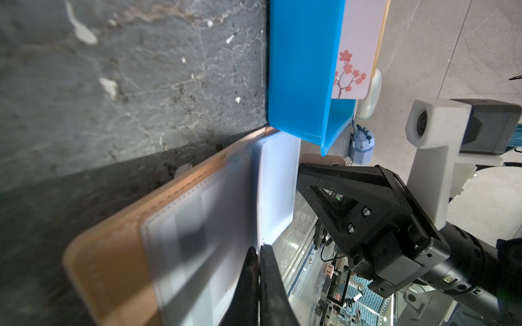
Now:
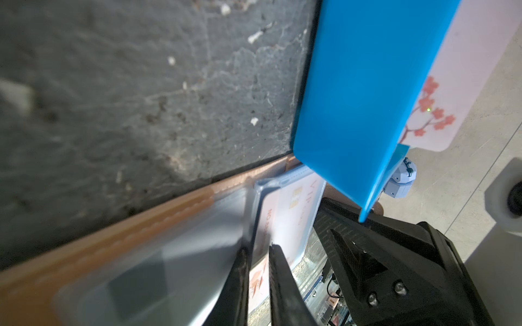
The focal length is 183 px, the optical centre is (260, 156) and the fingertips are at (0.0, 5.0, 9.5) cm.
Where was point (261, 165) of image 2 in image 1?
[247, 134]
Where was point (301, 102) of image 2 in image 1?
[268, 83]
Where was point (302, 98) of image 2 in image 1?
[268, 80]
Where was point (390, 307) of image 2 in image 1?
[362, 228]
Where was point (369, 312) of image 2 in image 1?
[350, 238]
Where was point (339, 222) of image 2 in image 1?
[315, 177]
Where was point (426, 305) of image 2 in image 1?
[383, 215]
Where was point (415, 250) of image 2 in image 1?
[371, 182]
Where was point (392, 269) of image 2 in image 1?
[358, 198]
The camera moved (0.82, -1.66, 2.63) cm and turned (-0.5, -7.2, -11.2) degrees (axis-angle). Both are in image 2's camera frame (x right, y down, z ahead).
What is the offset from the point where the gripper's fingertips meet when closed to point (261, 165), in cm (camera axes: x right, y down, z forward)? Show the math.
In image 1: (247, 134)
Lens distortion: small
With the camera's turn undone = (247, 134) rotated by (0.5, 7.2, 11.2) degrees = (275, 133)
Shift in y = 133 - 165 = -32 px
Pixels from centre = 133 - 156 = -23 px
Depth = (focal length × move down - pixels from centre × move ahead) / shift = (183 × (-1.66) - (-23) × 2.63) / (-32) = (-303.78 - (-60.49)) / (-32) = -243.29 / (-32) = 7.6 cm
Right of the camera = (x - centre x) × depth / focal length = (261 - 260) × 7.6 / 183 = 0.0 cm
Down from the camera = (y - centre y) × depth / focal length = (165 - 156) × 7.6 / 183 = 0.4 cm
Offset = (right, down, depth) - fingertips = (0.0, 0.4, 7.6) - (0.0, 5.0, 9.5) = (0.0, -4.6, -1.9) cm
Would closing now pinch that exact spot? no
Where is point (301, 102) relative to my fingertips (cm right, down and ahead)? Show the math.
In image 1: (268, 83)
Lens distortion: small, but non-square pixels can throw off triangulation
Depth by eye ≈ 8.6 cm
Right of the camera ≈ 1.9 cm
Down from the camera ≈ -2.3 cm
Offset = (right, down, depth) - fingertips = (1.9, -2.3, 8.6) - (0.0, 5.0, 9.5) = (1.9, -7.3, -0.9) cm
Would closing now pinch that exact spot? no
